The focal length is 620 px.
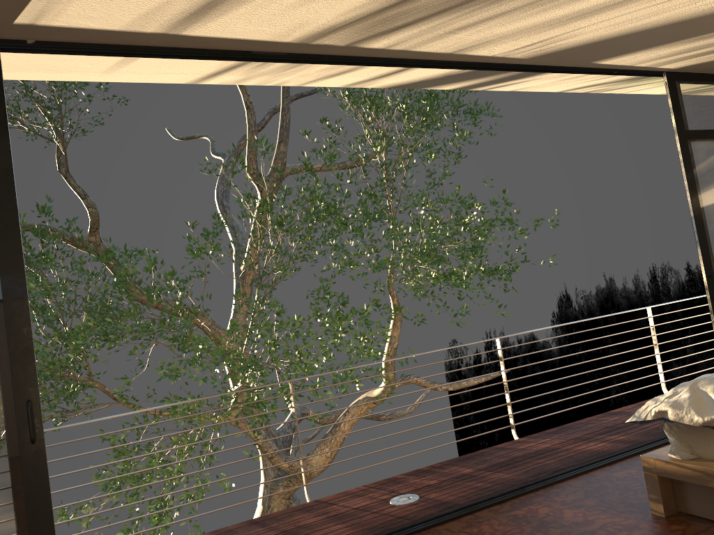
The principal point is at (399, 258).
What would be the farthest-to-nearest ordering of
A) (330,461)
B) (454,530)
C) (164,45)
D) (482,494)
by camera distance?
(330,461), (482,494), (454,530), (164,45)

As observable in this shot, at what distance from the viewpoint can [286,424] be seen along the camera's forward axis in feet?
40.5

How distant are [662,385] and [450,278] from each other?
8.76 ft

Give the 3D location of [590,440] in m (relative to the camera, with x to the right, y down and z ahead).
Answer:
(1.31, 1.26, 4.24)

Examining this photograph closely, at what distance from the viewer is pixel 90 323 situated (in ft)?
20.5

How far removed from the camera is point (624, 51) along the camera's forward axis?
371 cm

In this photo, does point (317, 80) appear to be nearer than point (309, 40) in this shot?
No

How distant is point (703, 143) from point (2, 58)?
4368 mm

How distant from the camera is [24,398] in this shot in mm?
2436

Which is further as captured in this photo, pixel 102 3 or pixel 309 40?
pixel 309 40

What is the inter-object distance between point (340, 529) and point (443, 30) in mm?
2617

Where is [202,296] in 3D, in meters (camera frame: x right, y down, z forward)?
(-2.49, 0.48, 7.75)

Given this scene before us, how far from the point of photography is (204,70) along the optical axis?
3.37 meters

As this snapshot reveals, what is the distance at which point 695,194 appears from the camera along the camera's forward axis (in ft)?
14.3

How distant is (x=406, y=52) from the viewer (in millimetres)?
3314

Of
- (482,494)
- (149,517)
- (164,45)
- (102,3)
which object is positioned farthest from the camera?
(149,517)

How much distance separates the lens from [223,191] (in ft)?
45.1

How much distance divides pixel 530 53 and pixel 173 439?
5.63m

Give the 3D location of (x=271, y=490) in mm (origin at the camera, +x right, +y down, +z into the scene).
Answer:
(-2341, 4217, 11201)

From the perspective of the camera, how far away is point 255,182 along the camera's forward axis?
11.5 meters

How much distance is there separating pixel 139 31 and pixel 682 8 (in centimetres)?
250

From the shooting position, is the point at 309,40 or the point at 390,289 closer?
the point at 309,40

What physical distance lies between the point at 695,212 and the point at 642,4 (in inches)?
77.5
